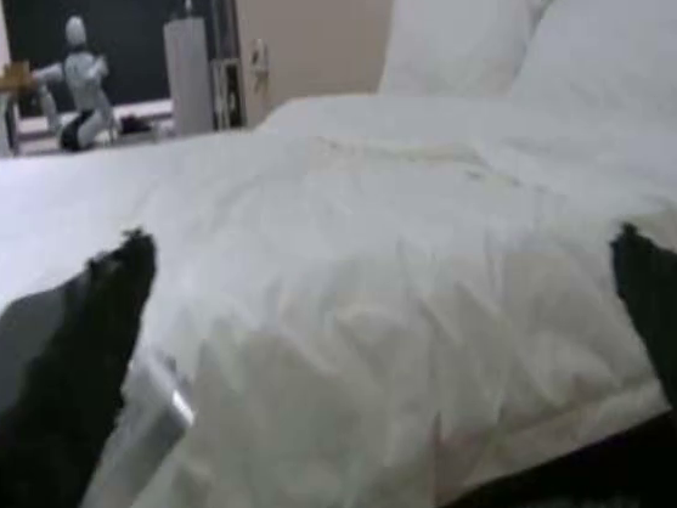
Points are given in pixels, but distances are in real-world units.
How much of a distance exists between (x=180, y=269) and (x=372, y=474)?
23.3 centimetres

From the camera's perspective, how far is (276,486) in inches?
20.44

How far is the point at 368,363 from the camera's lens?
1.831 ft

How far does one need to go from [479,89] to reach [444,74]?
150 millimetres

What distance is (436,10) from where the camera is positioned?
179.5 cm

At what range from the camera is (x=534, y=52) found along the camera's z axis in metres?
1.390

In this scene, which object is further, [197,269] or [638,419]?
[638,419]

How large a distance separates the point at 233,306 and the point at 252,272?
42 mm

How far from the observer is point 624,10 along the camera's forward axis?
3.903 ft

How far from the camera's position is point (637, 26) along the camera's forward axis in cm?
113.7

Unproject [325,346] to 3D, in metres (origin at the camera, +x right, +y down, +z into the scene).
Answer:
(-0.012, 0.065, 0.544)

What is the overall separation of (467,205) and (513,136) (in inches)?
9.42

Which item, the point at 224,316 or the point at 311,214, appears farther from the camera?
the point at 311,214

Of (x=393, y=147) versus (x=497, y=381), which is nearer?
(x=497, y=381)

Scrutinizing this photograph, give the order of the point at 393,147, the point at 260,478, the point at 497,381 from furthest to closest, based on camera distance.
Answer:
the point at 393,147
the point at 497,381
the point at 260,478

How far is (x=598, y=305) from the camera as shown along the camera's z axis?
669 millimetres

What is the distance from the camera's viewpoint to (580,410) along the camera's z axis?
0.660 meters

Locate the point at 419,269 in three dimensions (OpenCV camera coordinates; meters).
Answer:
(0.084, 0.012, 0.606)

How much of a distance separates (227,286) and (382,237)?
0.606 ft

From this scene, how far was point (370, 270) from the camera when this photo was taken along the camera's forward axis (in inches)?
23.34

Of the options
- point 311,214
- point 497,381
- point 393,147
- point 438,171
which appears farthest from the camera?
point 393,147

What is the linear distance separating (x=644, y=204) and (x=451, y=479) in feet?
1.139

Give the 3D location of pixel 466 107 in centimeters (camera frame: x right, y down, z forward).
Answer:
(26.0, -22.3, 120.4)
